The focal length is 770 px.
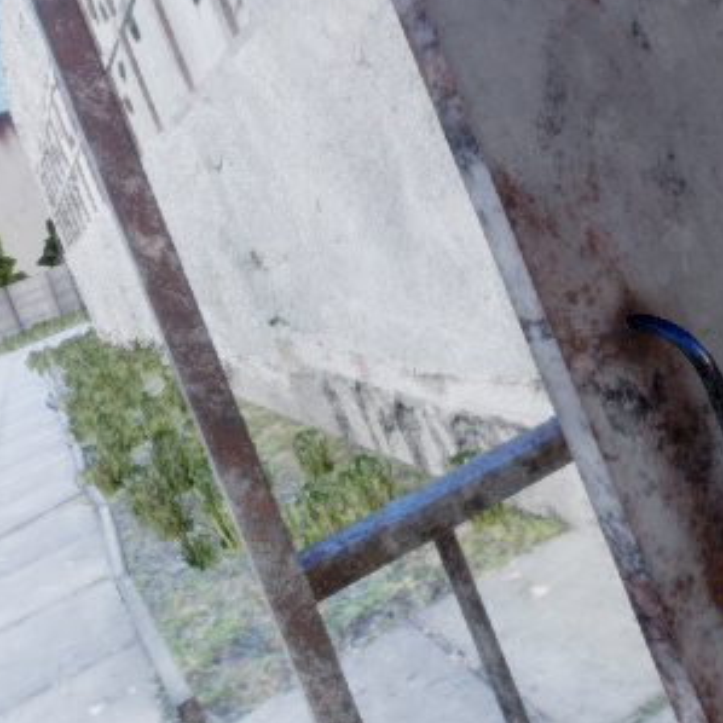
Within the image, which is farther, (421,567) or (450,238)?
(421,567)

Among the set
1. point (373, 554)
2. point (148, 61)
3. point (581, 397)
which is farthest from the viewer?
point (148, 61)

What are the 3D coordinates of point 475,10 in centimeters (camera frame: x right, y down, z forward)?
(15, -48, 104)

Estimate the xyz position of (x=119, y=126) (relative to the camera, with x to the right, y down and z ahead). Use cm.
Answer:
(-44, -42, 131)

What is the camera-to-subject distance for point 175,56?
563cm

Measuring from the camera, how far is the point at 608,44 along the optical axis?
1176 mm

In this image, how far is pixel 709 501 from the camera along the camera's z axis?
4.07 ft

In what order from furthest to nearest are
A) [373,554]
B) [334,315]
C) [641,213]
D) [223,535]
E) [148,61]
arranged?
[148,61] > [334,315] > [223,535] > [373,554] > [641,213]

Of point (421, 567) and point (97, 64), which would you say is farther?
point (421, 567)

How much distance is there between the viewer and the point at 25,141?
19365 mm

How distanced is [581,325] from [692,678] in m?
0.48

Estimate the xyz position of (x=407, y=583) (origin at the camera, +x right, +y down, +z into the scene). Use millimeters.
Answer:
(156, 927, 3651)

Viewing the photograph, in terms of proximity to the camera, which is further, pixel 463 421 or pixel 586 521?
pixel 463 421

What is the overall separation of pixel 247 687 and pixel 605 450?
2562 millimetres

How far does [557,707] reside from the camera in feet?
8.87

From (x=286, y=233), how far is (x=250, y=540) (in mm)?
3811

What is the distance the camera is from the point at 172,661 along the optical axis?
334 cm

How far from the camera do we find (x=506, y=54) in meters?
1.06

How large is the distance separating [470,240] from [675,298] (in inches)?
83.3

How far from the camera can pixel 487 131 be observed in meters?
1.04

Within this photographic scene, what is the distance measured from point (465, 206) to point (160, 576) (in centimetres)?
279

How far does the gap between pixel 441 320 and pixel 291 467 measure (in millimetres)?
2201

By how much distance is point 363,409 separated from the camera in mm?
5231
